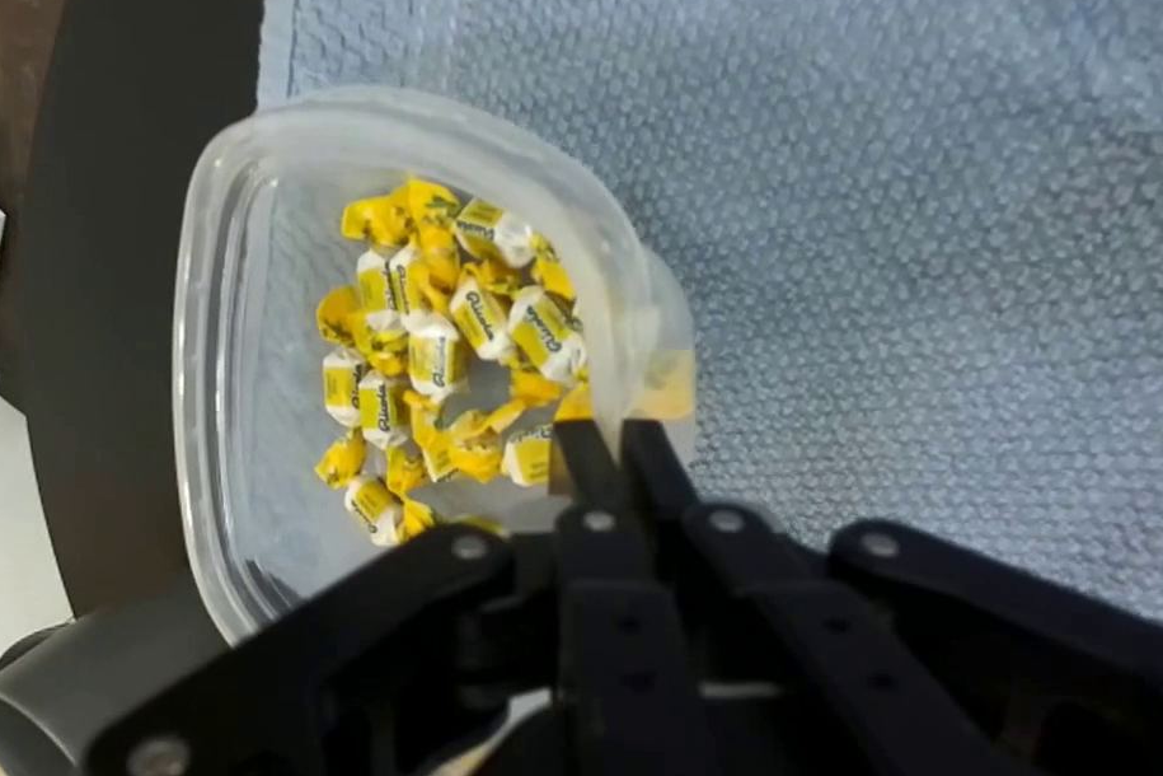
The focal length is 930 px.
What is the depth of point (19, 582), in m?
1.860
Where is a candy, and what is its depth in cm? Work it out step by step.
Pixel: (545, 335)
Edge pixels: (516, 295), (576, 378)
Size in the image = √((576 − 516)² + (378 − 295)²) = 102 px
True size ≈ 2.2 cm
Distance from the camera = focal length × true size / size in the image = 930 × 2.2 / 102 = 20.1 cm
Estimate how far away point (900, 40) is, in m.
0.187
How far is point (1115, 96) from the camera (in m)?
0.171
